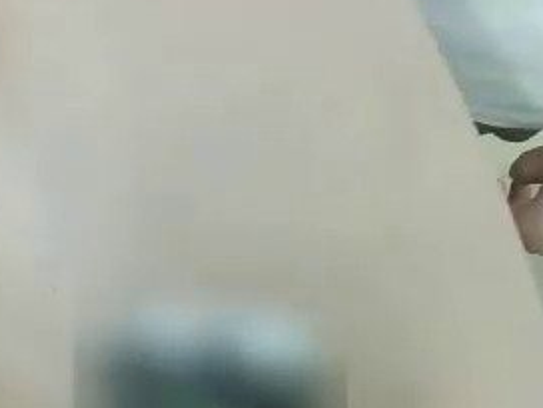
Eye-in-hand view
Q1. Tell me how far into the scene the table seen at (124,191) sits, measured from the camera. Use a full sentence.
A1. The camera sees the table seen at (124,191) at a depth of 196mm.

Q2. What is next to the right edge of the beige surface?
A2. A person's hand is next to the right edge of the beige surface.

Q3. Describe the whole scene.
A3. A plain beige surface fills most of the view, with a blurred dark and pale shape at the bottom. On the right, part of a hand is visible below some pale, light-coloured material with a dark edge.

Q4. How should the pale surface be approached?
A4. Move toward it slowly and stop at light contact, since it looks flat and plain with nothing on it to grasp.

